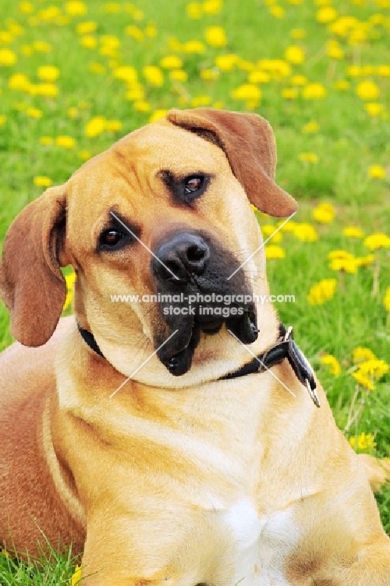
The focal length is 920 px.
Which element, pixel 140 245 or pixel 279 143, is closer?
pixel 140 245

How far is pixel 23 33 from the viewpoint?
8408 mm

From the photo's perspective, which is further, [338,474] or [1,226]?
[1,226]

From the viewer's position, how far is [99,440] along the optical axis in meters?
3.01

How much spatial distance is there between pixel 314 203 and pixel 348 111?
4.91ft

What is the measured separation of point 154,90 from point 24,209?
456 centimetres

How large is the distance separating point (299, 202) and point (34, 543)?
11.8ft

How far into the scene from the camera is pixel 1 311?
4.71m

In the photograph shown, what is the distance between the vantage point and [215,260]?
286cm

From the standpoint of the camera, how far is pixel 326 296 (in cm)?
467

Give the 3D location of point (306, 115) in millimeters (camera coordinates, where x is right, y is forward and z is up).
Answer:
(899, 7388, 1425)

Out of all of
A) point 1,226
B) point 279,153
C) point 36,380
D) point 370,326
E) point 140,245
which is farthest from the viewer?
point 279,153

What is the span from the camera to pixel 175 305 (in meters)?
2.84

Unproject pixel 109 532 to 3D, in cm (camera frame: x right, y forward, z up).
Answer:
(-26, 281, -74)

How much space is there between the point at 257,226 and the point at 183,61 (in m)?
5.16

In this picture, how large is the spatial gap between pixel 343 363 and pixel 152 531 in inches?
73.6

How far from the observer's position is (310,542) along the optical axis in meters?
3.00

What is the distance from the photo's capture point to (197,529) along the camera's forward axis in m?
2.81

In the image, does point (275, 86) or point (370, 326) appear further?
point (275, 86)

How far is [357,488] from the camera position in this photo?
10.1 feet

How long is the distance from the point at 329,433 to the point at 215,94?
16.2 feet

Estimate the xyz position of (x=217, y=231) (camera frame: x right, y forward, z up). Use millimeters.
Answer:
(73, 3020, 204)

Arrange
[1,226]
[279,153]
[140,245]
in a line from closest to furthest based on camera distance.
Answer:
[140,245], [1,226], [279,153]
